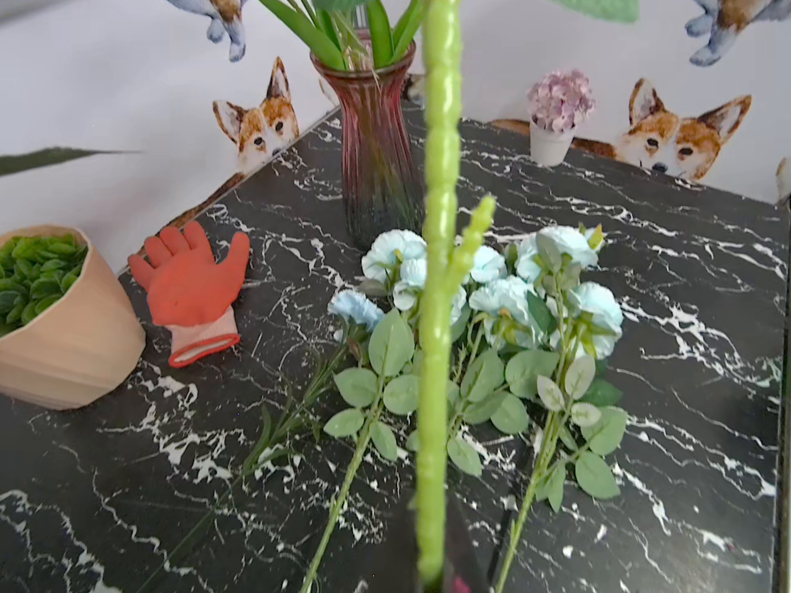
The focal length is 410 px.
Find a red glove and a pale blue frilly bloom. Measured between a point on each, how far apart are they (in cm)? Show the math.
Red glove: pixel (193, 287), depth ≈ 45.7 cm
Pale blue frilly bloom: pixel (501, 298), depth ≈ 38.9 cm
Offset in the image plane ≈ 33.2 cm
Depth offset = 45.7 − 38.9 = 6.8 cm
Distance = √(offset in the image plane² + depth offset²) = √(33.2² + 6.8²) = 33.9 cm
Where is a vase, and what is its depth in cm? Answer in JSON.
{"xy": [383, 188], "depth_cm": 44.6}
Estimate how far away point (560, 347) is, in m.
0.387
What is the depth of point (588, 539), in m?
0.319
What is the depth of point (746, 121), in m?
0.548
